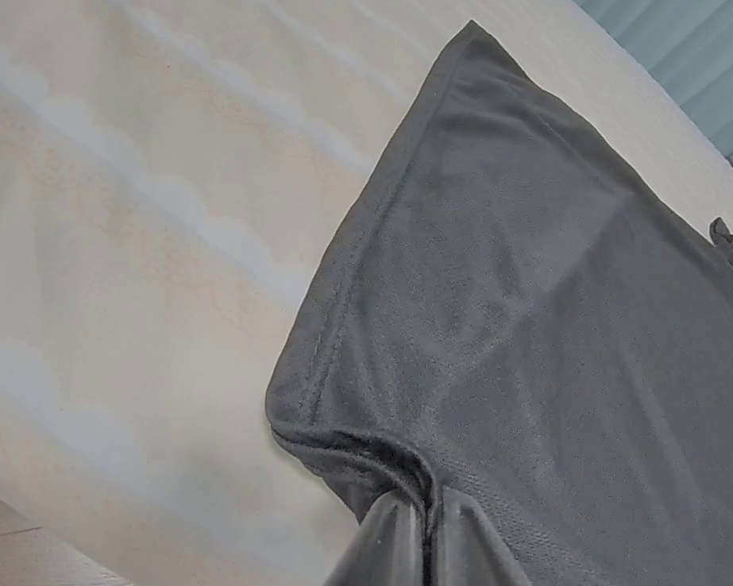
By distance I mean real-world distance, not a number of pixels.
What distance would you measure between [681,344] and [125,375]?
1.078 ft

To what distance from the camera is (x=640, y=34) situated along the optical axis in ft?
3.917

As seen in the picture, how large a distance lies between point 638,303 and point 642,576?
168mm

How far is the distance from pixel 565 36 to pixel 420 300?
663 millimetres

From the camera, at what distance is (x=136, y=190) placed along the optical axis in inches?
5.31

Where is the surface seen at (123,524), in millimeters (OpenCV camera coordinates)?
(-70, 64, 100)

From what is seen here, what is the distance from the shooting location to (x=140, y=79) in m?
0.156

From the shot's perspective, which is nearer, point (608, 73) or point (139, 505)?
point (139, 505)

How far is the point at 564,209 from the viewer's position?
24.1cm

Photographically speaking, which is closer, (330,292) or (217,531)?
(217,531)

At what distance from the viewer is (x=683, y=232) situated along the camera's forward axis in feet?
1.080

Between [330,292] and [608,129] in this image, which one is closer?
[330,292]

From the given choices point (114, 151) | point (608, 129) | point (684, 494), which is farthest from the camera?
point (608, 129)

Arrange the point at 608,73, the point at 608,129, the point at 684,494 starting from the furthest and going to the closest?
the point at 608,73
the point at 608,129
the point at 684,494

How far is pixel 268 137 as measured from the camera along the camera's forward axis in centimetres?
17.4

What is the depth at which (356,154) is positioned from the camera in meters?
0.194

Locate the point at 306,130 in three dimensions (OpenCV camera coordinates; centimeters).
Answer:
(-2.9, -7.6, 18.7)

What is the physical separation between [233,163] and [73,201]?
61 mm

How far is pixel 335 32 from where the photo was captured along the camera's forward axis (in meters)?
0.240

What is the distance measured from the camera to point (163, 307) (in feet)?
0.402

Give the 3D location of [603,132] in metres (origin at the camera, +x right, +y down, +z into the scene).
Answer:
(0.263, -0.183, 0.398)

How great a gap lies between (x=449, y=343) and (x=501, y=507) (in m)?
0.064

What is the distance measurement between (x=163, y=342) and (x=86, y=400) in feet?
0.091
